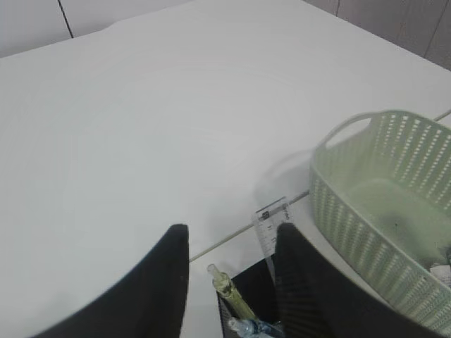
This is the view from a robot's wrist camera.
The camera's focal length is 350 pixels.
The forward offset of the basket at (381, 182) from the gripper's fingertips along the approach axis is 11.3 inches.
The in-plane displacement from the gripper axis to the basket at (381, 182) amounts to 7.3 inches to the right and 4.3 inches down.
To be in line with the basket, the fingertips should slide 7.3 inches to the right.
